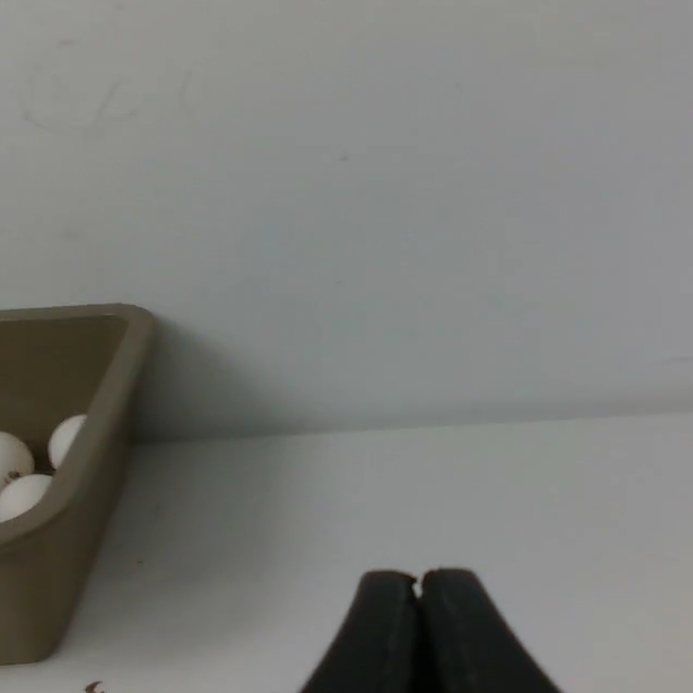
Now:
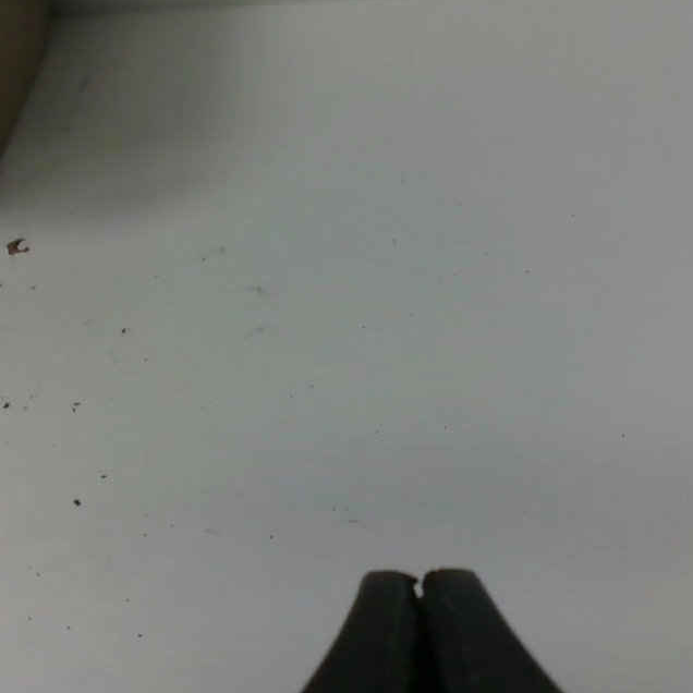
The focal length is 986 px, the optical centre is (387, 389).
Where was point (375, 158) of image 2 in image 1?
hidden
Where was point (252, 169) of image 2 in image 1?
[304, 608]
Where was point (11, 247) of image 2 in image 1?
[88, 691]
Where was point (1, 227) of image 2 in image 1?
[79, 667]
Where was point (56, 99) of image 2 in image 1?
[133, 529]
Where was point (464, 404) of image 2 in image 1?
out of view
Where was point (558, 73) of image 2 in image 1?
[576, 512]
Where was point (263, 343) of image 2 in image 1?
out of view
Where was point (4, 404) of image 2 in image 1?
out of view
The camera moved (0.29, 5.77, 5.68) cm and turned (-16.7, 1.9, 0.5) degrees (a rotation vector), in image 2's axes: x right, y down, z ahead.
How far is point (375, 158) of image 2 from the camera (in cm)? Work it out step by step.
In image 1: hidden, so can't triangulate
Depth by eye ≈ 41.2 cm
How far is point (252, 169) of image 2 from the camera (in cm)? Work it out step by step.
In image 1: (304, 608)
Lens distortion: small
With the camera's turn undone = (304, 608) rotated by (16.7, -1.9, -0.5) degrees = (274, 318)
Shift in y = 318 - 169 = 149 px
Pixels from centre = 318 - 389 = -71 px
Depth = (focal length * move down - pixels from centre * move ahead) / shift = (986 * 5.77 - (-71) * 5.68) / 149 = (5689.22 - (-403.28)) / 149 = 6092.5 / 149 = 40.9 cm
